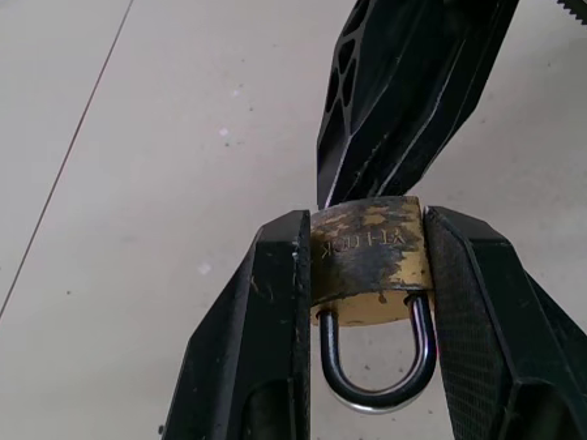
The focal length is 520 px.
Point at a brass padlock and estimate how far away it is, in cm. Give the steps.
Position in the image: (372, 274)
Opposite edges: (367, 201), (378, 412)
Apparent size = √((378 - 367)² + (412 - 201)²) = 211 px
Actual size ≈ 3.6 cm
Distance from the camera = focal length × actual size / apparent size = 520 × 3.6 / 211 = 8.9 cm
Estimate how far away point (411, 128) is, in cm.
10.7
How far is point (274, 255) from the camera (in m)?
0.079
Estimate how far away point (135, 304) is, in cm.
22.7
